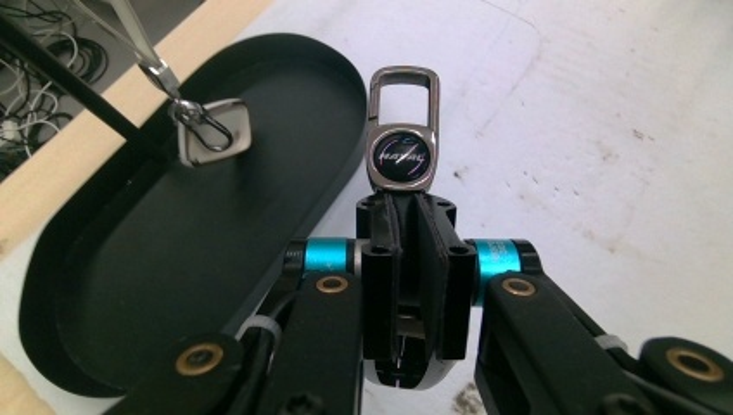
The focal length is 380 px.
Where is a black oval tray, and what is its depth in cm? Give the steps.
Position in the image: (130, 286)
Endpoints: (45, 375), (350, 62)
Span in pixels = √((350 - 45)² + (375 - 62)²) = 437 px
Actual span ≈ 29.7 cm
Distance from the camera = focal length · actual span / span in pixels = 380 · 29.7 / 437 = 25.8 cm
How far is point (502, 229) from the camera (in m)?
0.272
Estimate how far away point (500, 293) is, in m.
0.070
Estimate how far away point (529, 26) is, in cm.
33.5
